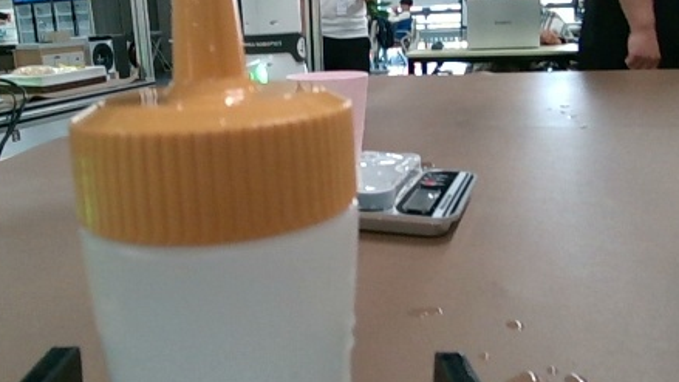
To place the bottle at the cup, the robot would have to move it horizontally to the right in the image.
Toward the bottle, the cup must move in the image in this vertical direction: down.
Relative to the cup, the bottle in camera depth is closer.
